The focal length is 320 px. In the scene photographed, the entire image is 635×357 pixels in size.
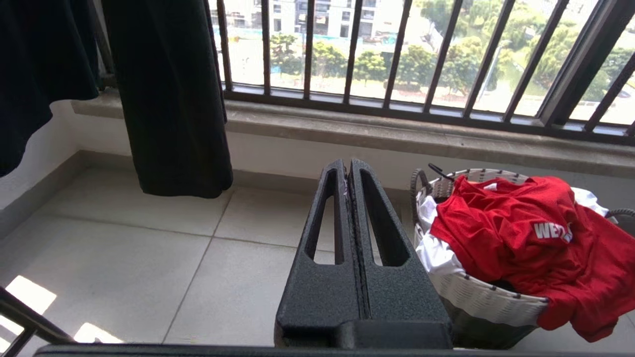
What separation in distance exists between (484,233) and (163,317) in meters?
0.74

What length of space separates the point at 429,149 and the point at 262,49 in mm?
577

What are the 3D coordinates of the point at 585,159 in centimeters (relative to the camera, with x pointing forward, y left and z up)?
(94.2, -79.5, 7.0)

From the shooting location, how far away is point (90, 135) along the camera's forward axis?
1.08 m

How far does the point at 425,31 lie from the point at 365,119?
0.958 ft

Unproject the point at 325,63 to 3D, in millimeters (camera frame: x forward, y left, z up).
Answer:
(969, -26, 359)

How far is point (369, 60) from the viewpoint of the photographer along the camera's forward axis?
948mm

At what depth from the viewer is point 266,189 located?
112.6 cm

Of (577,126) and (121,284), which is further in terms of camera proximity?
(577,126)

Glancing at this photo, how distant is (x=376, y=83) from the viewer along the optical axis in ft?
3.26

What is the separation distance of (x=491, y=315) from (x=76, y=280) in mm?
968

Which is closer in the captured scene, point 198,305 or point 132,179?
point 198,305

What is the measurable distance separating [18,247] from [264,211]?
0.68 meters

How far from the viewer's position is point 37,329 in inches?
23.58

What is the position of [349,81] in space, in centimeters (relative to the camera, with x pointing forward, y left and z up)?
(96.3, -10.0, 30.3)

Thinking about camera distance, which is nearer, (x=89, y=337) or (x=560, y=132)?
(x=89, y=337)

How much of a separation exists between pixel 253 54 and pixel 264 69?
0.204ft

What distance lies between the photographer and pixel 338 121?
39.65 inches

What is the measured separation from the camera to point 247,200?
3.540ft

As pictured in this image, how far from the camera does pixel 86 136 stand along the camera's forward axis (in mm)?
1084

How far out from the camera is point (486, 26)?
2.810 ft
